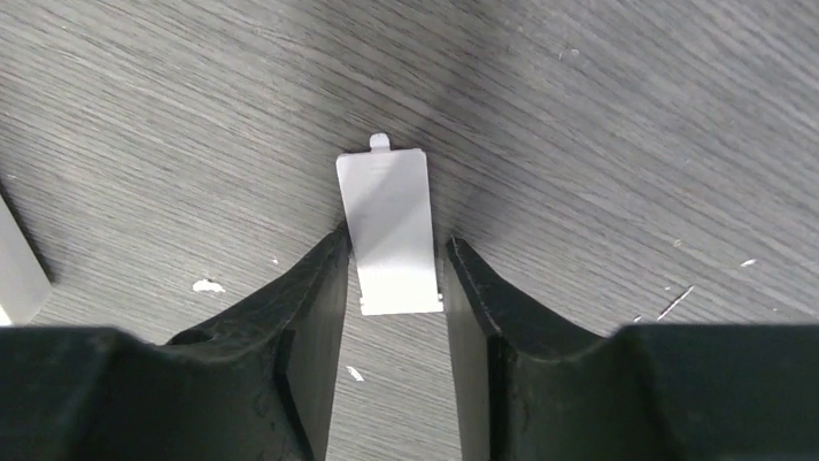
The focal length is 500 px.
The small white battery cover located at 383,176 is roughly 0.9 in across.
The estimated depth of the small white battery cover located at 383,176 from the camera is 5.3 in.
